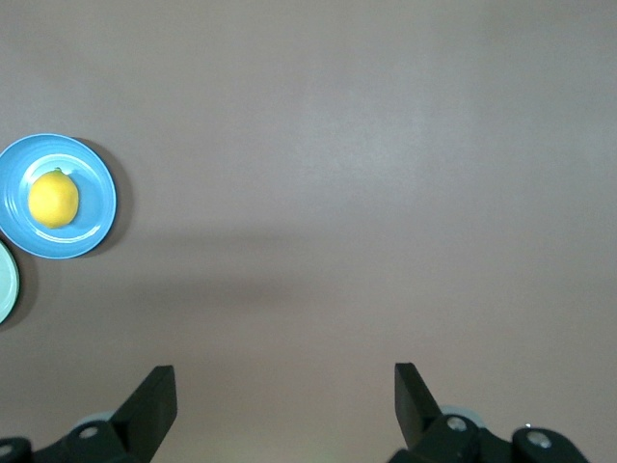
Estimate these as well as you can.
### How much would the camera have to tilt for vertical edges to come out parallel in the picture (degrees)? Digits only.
83

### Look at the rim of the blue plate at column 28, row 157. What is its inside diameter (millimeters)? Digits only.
185

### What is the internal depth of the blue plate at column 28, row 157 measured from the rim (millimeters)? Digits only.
16

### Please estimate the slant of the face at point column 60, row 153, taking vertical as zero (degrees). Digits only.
75

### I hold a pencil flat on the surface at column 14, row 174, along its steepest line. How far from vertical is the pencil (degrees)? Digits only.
67

